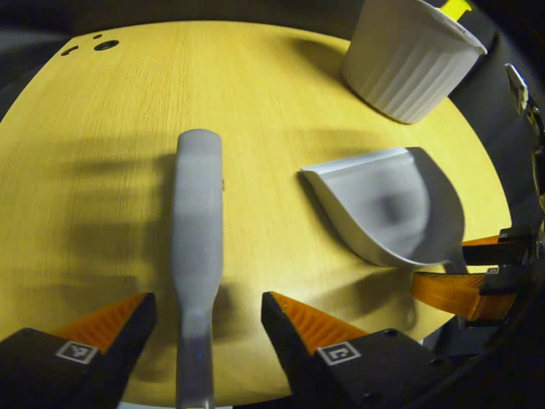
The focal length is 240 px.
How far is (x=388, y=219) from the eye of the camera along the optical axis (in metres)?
0.258

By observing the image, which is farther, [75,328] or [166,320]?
[166,320]

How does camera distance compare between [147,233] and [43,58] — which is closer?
[147,233]

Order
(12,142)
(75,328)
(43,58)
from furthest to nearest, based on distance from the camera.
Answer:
(43,58), (12,142), (75,328)

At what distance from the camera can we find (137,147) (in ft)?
0.689

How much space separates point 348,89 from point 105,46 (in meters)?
0.488

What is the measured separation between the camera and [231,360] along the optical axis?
159 millimetres

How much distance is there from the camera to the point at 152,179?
20.1 centimetres

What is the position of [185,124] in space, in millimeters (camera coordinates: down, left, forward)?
(-103, 94, 237)

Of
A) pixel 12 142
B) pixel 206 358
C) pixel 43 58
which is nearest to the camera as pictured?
pixel 206 358

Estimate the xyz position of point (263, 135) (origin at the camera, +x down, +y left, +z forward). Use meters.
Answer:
(-0.090, 0.008, 0.260)

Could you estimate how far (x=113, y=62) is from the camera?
25.9 cm

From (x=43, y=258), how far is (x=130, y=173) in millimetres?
136

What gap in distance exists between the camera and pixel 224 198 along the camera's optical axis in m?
0.216

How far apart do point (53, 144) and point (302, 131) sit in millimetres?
313

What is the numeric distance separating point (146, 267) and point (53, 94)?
34.6 centimetres

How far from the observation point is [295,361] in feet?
0.259

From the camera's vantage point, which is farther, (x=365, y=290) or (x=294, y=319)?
(x=365, y=290)

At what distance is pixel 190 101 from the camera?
0.254 meters

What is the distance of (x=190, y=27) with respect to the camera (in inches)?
14.18

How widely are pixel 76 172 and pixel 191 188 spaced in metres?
0.151

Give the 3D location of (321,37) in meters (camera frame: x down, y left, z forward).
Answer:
(-0.503, -0.177, 0.480)

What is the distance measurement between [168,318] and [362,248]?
0.187 meters
